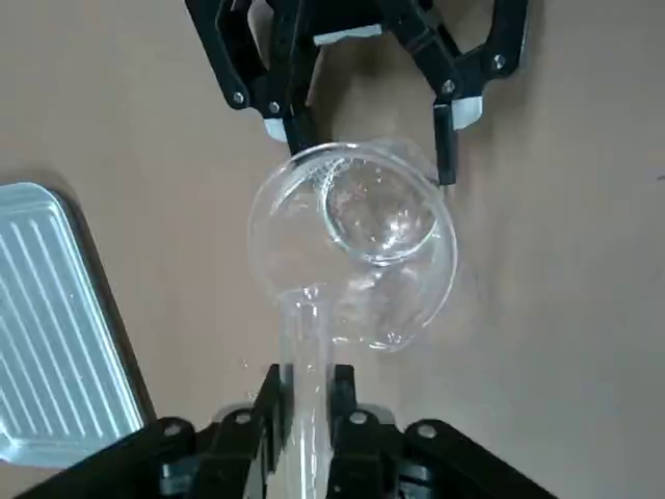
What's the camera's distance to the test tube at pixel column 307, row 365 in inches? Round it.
Approximately 6 inches
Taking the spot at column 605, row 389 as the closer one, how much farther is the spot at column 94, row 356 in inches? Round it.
Approximately 4 inches
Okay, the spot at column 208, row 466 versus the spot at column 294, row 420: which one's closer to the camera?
The spot at column 208, row 466
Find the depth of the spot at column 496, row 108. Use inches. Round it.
Approximately 8 inches
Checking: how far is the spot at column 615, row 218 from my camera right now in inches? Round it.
Approximately 8 inches
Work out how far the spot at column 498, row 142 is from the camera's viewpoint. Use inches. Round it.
Approximately 8 inches
